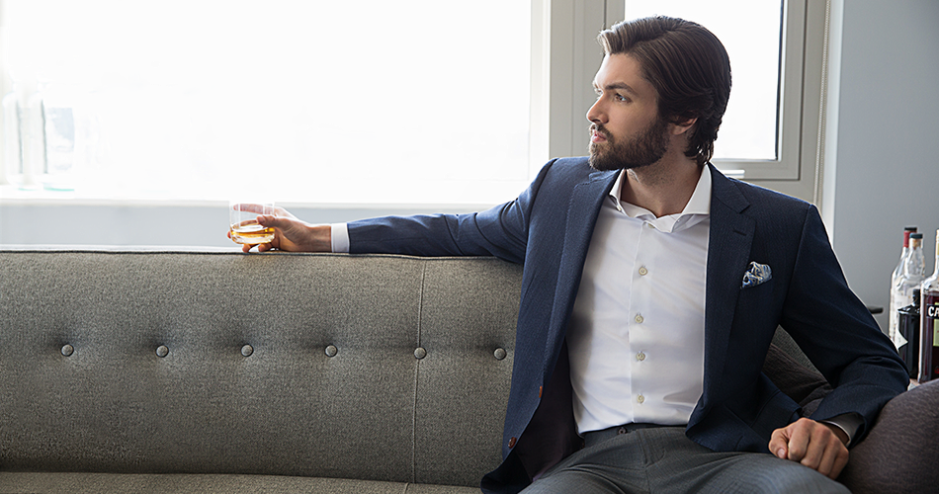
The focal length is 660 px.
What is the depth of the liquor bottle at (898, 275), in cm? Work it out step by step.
Edge pixels: (913, 226), (888, 335)
Real size ~ 31.5 cm
Size in the image = sqrt((913 - 888)**2 + (335 - 226)**2) = 112 px
Depth = focal length * real size / size in the image = 660 * 31.5 / 112 = 185.6 cm
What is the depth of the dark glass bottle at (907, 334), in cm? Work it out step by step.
Edge pixels: (914, 288), (914, 379)
Real size ~ 21.8 cm
Size in the image = 379 - 288 = 91 px
Depth = focal length * real size / size in the image = 660 * 21.8 / 91 = 158.1 cm
